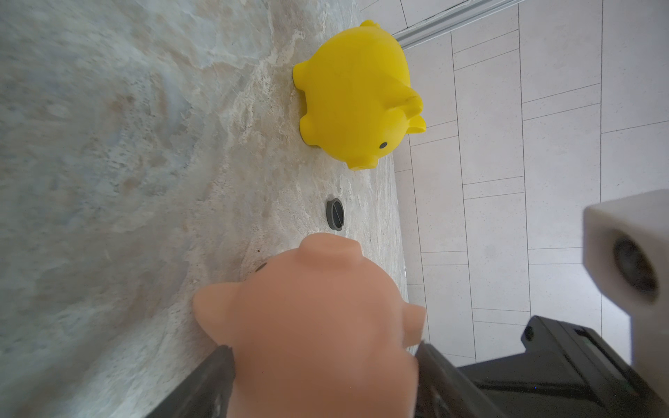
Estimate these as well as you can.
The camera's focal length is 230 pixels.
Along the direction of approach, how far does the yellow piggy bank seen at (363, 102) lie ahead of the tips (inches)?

Around 6.1 in

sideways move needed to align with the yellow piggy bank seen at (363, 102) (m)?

Right: 0.033 m

